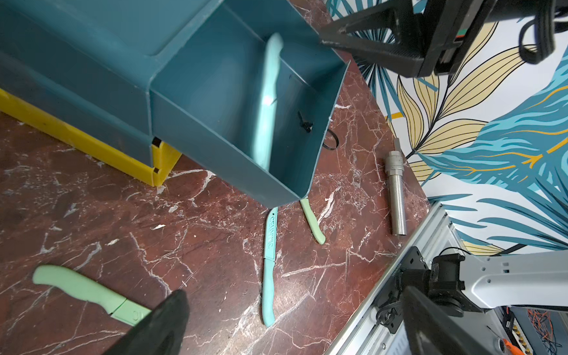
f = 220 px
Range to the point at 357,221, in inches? Roughly 19.0 in from the viewpoint.
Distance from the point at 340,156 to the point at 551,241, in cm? Roughly 54.9 cm.
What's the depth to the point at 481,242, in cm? It's 62.1 cm away.
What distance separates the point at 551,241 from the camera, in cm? I'd say 49.8 cm.
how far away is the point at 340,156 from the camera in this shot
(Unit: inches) It's about 20.3 in away.
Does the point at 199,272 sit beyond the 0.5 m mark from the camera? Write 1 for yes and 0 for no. 0
